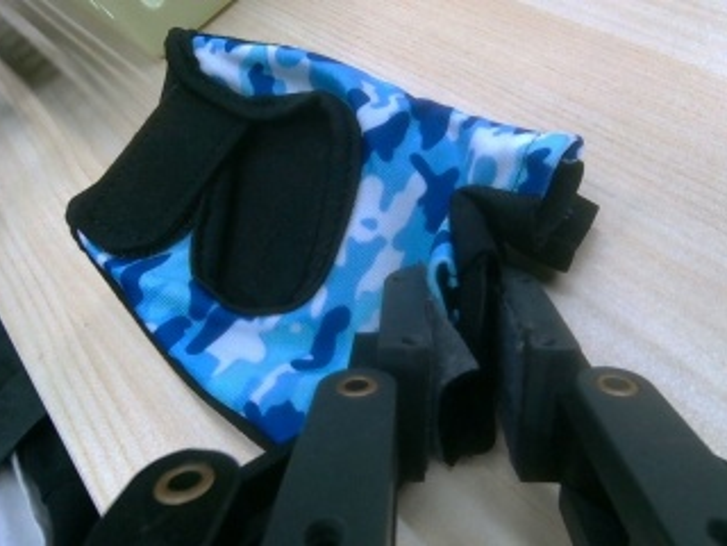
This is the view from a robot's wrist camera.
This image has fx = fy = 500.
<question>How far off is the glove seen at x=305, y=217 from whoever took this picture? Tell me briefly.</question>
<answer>Looks like 0.103 m.</answer>
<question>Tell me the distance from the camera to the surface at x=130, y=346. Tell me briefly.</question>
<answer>It's roughly 0.149 m from the lens.</answer>
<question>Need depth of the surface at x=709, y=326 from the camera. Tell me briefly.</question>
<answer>It's about 0.100 m away.</answer>
